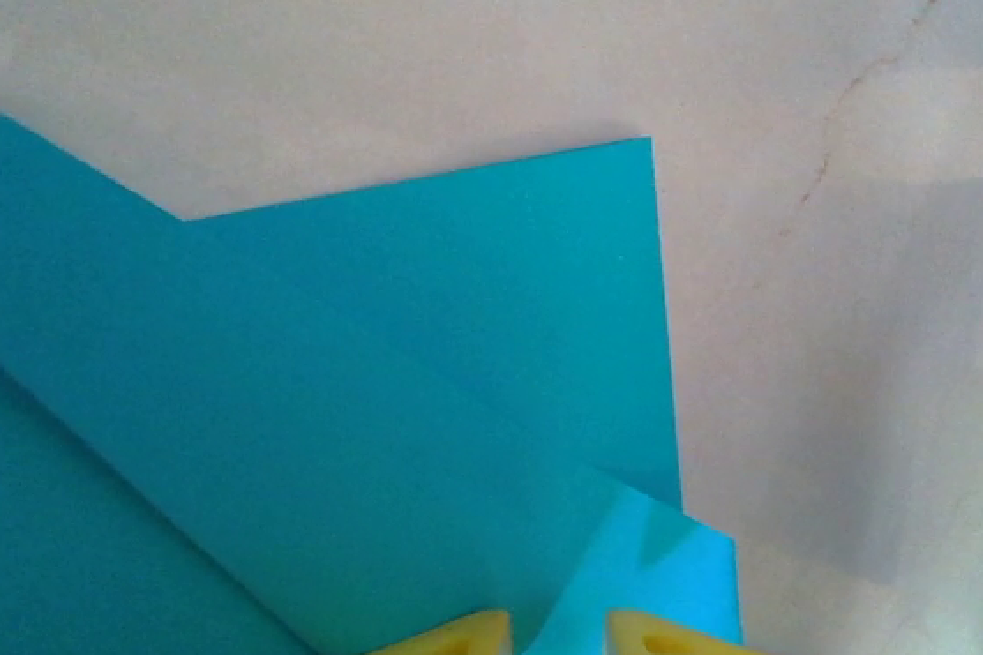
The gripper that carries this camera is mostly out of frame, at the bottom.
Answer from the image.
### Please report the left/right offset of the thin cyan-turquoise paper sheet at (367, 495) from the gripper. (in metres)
0.020 left

